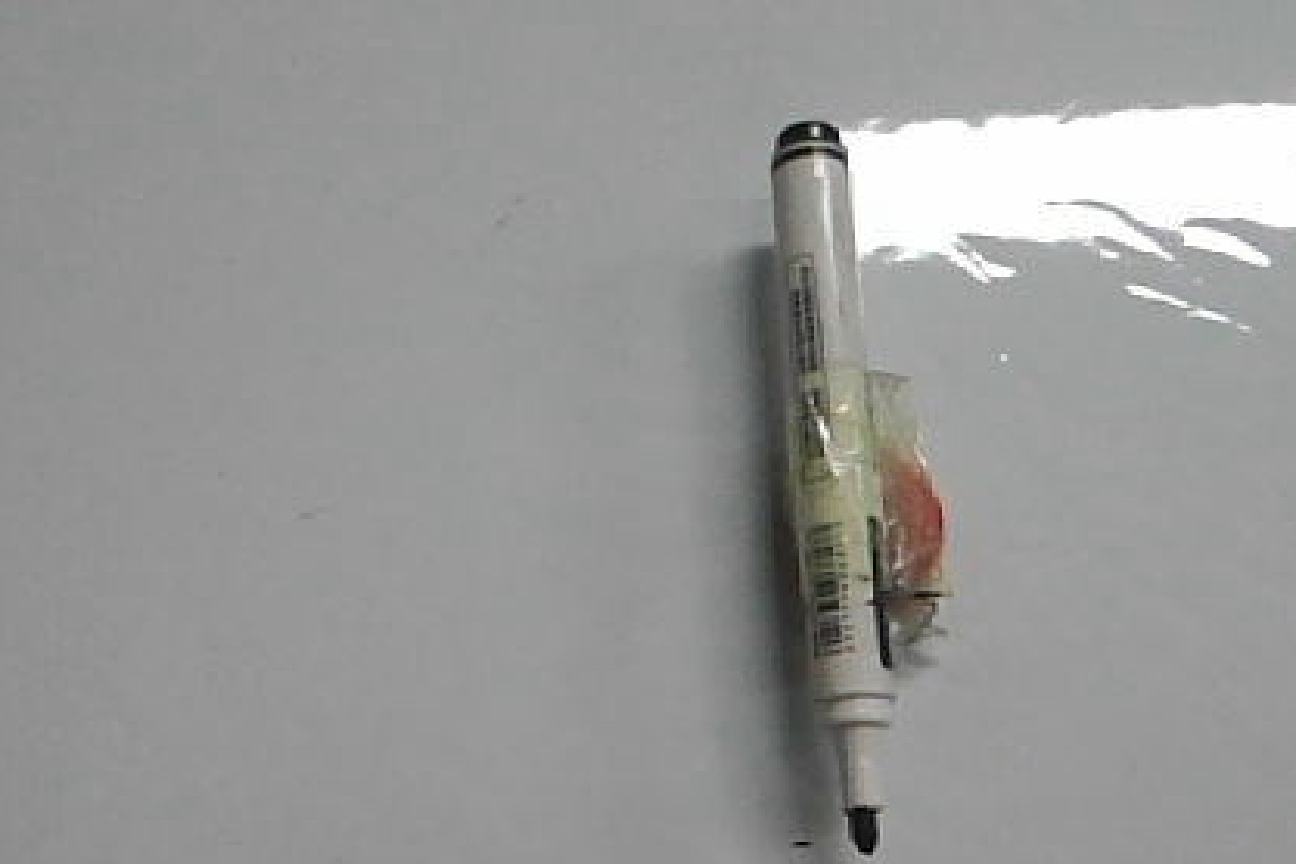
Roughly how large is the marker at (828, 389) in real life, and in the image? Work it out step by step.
Physical size ~ 13.0 cm
Edges: (810, 122), (859, 851)
Size in pixels = sqrt((859 - 810)**2 + (851 - 122)**2) = 731 px
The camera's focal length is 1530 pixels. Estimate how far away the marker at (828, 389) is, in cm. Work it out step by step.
Distance from the camera = focal length * physical size / size in pixels = 1530 * 13.0 / 731 = 27.2 cm
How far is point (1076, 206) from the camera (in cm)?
30.4
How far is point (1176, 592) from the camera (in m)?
0.286
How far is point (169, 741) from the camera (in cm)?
27.2
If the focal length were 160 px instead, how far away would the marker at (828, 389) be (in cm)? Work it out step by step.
Distance from the camera = focal length * physical size / size in pixels = 160 * 13.0 / 731 = 2.8 cm
